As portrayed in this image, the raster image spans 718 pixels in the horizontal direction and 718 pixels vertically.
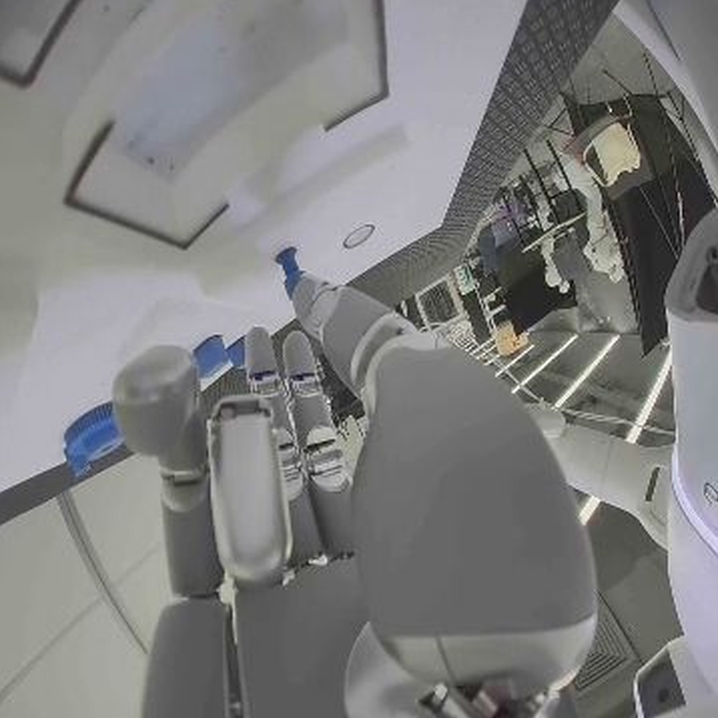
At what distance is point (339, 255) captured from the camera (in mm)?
191

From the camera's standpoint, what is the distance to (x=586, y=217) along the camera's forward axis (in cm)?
164.2

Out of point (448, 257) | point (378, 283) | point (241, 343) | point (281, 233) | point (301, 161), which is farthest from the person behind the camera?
point (448, 257)

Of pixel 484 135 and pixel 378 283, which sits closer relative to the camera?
pixel 484 135

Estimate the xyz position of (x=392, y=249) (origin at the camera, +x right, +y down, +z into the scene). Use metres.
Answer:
(0.031, -0.084, 0.249)

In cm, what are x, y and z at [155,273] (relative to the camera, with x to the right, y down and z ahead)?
(-8.4, -3.0, 9.2)

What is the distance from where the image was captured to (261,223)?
0.107 meters

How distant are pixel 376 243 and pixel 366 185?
83 mm

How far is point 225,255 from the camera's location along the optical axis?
112 millimetres

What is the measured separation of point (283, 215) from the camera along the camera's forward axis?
0.111 meters

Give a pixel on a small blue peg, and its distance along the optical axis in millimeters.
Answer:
(285, 263), 139 millimeters

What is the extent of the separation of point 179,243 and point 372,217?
124mm

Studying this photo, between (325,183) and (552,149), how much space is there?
2.282 meters

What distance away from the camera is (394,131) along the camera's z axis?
0.339ft

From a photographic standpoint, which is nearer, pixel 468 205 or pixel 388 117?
pixel 388 117

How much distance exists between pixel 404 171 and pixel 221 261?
0.103 metres

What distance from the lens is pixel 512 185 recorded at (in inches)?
70.36

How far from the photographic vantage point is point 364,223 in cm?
16.7
